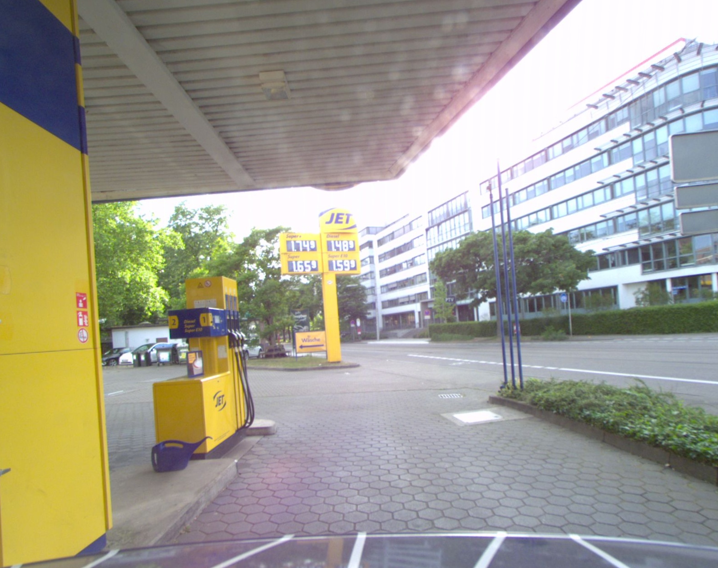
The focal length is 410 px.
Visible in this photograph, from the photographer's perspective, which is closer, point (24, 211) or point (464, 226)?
point (24, 211)

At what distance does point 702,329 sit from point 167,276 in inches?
2577

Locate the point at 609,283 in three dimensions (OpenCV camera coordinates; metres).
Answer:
(23.10, 0.11, 38.17)

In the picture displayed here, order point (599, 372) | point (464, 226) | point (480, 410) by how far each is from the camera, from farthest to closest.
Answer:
point (464, 226)
point (599, 372)
point (480, 410)

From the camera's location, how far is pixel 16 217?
2324 mm

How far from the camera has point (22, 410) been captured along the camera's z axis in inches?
84.9

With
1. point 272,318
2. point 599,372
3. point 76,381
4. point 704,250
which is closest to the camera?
point 76,381

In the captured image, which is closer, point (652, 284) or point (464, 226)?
point (652, 284)

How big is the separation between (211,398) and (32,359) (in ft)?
9.21

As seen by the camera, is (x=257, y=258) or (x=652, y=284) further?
(x=652, y=284)

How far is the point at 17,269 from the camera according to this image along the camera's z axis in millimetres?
2268

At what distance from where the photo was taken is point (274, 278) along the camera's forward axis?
1043 inches

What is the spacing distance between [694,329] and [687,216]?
24302 mm

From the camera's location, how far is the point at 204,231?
61375mm

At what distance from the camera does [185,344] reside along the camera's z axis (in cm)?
499

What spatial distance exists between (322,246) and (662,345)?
685 inches

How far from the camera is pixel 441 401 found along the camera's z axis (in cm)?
990

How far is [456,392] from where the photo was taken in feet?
35.5

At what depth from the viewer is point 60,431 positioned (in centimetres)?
239

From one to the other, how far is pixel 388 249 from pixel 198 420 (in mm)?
76837

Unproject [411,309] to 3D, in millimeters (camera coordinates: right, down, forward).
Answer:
(9200, 4632, 72508)

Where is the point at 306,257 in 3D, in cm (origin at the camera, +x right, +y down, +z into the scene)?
(-259, -120, 2075)

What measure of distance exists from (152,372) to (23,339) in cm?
2352
